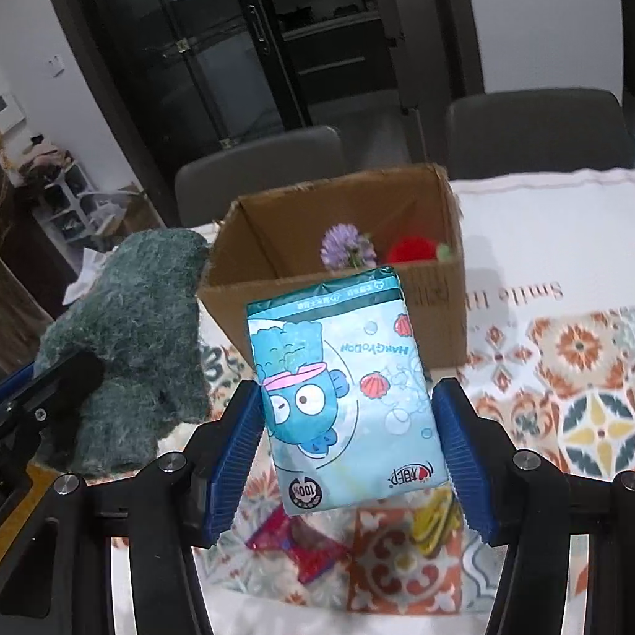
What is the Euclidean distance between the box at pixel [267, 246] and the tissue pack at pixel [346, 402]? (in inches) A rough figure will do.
15 inches
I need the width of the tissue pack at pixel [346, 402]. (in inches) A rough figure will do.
2 inches
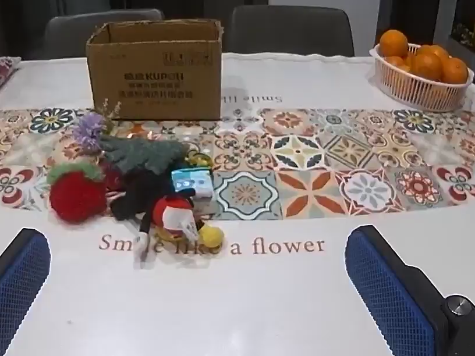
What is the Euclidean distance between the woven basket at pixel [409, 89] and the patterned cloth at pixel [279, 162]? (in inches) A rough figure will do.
15 inches
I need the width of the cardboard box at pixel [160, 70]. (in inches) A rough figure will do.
9 inches
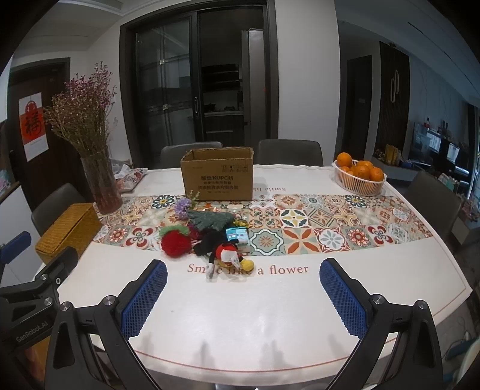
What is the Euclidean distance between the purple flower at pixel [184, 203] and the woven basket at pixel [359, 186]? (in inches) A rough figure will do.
26 inches
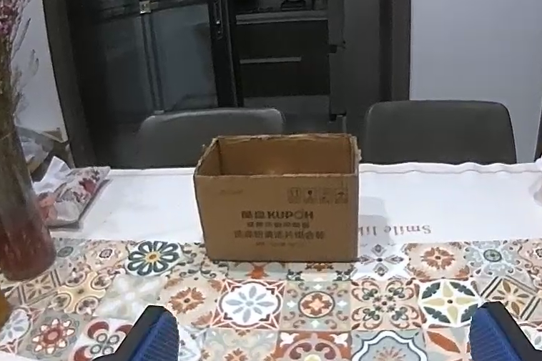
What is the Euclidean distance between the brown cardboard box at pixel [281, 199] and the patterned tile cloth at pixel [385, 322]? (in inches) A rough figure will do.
9 inches
